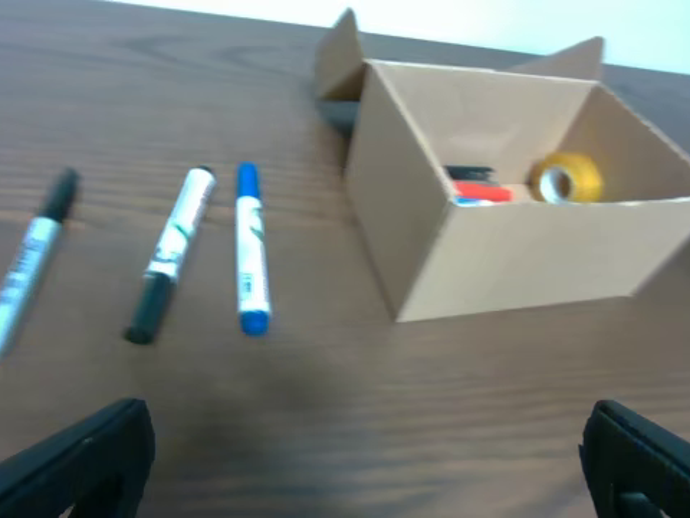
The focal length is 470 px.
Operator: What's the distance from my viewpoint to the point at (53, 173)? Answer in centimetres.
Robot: around 31.9 cm
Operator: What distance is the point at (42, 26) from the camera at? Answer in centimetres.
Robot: around 44.5 cm
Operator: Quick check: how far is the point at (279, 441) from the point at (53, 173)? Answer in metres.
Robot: around 0.238 m
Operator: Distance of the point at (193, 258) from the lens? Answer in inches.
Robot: around 11.4 in
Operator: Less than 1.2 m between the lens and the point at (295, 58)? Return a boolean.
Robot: true
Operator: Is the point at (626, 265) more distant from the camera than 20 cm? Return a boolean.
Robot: true
